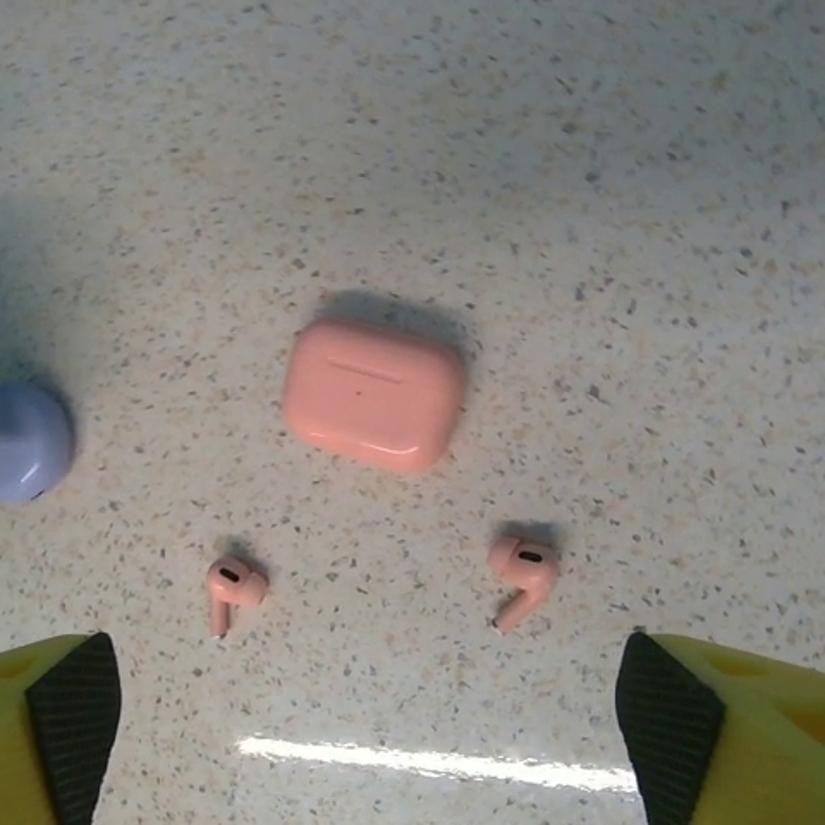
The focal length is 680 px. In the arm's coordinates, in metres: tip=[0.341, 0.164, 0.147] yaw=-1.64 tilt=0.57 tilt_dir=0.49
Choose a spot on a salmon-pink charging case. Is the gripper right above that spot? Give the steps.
Salmon-pink charging case: pixel (375, 394)
Spot straight below the gripper: (498, 527)
Gap right in the image ≈ -0.034 m
Gap up in the image ≈ 0.045 m
Image right, in the arm's axes = (cos(yaw), sin(yaw)) = (cos(-1.64), sin(-1.64)) = (-0.069, -0.998)
Image up, in the arm's axes = (-sin(yaw), cos(yaw)) = (0.998, -0.069)
Move = gap right × image right + gap up × image up = -0.034 × (-0.069, -0.998) + 0.045 × (0.998, -0.069) = (0.047, 0.031) m
Goal = tip + move = (0.341, 0.164) + (0.047, 0.031) = (0.388, 0.195) m
Distance to move = √(0.047² + 0.031²) = 0.056 m
Lined up (within 0.02 m)? 0.056 ≥ 0.02, so no
